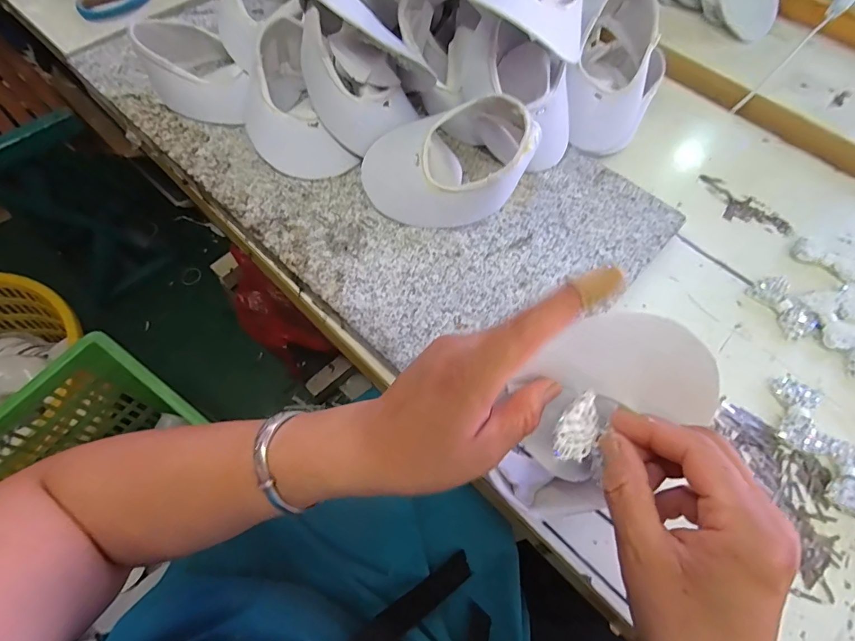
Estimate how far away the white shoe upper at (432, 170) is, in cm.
37.7
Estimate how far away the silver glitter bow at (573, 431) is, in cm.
22.9
